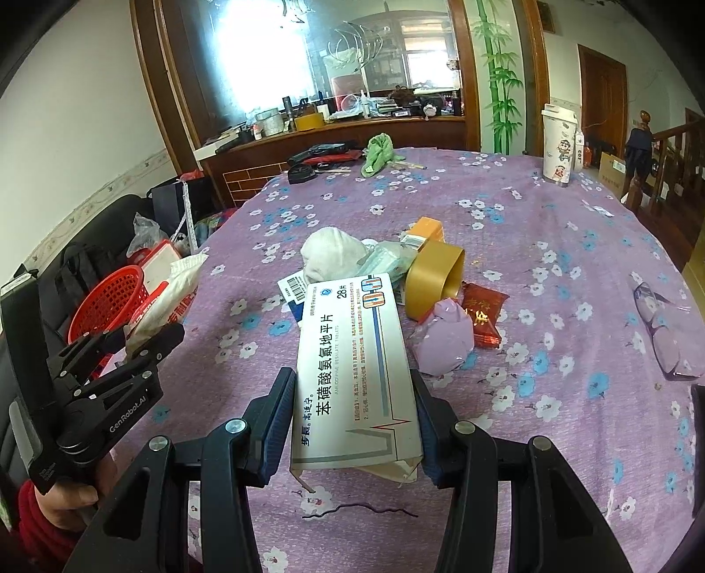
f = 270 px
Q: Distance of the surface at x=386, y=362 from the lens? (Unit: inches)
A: 4.4
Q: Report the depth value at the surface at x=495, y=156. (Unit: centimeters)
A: 57.3
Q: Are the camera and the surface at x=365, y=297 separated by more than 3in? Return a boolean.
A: true
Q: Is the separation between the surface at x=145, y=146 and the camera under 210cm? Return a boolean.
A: true
